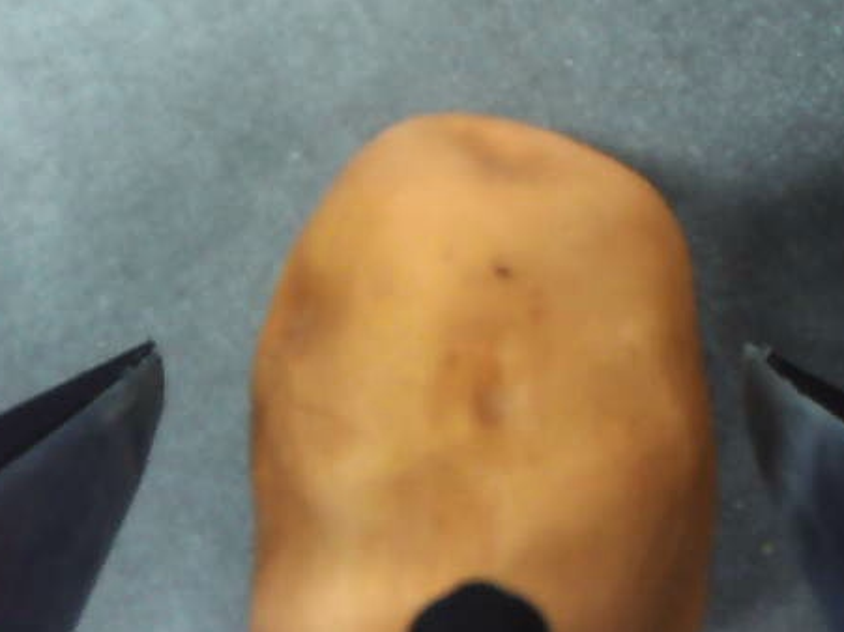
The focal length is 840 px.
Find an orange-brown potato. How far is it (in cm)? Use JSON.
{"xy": [480, 384], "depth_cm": 9.3}
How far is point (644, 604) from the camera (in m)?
0.092
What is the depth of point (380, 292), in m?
0.098
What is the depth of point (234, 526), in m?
0.151
